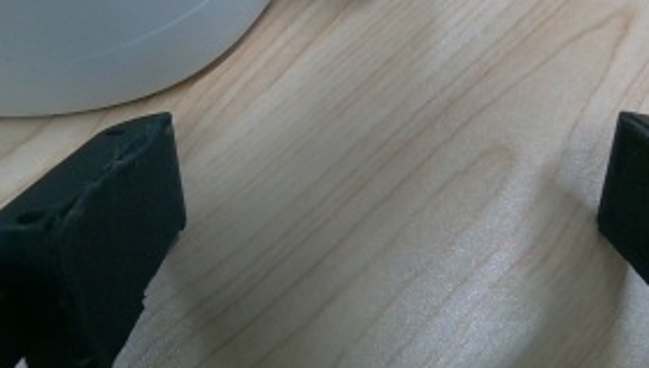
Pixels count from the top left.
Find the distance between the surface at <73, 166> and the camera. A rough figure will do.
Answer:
Around 8 cm.
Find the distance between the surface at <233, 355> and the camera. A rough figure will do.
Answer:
Around 9 cm.
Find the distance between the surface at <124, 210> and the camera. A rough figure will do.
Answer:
Around 8 cm.
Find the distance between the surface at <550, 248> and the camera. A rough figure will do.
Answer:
Around 10 cm.
